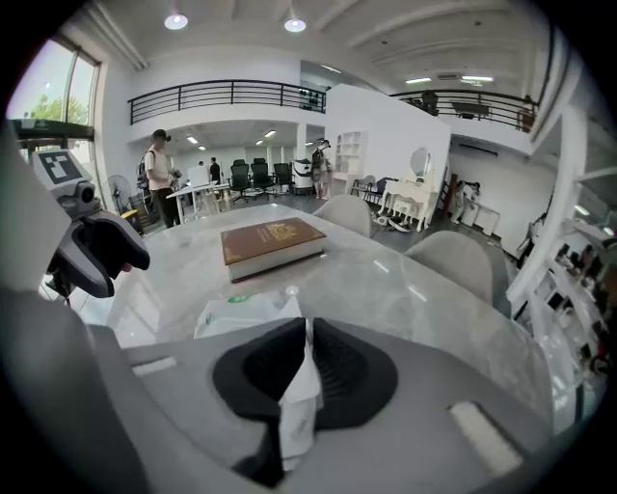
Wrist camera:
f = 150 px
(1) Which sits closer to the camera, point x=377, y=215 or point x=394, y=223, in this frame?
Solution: point x=394, y=223
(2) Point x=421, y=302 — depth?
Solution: 0.23 meters
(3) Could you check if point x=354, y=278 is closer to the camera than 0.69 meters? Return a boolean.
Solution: true
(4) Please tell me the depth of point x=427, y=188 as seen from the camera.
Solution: 2.25 meters
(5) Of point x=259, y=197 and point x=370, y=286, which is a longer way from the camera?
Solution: point x=259, y=197
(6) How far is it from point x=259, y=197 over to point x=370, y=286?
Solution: 4.73 meters
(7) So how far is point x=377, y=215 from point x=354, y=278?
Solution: 3.00 meters
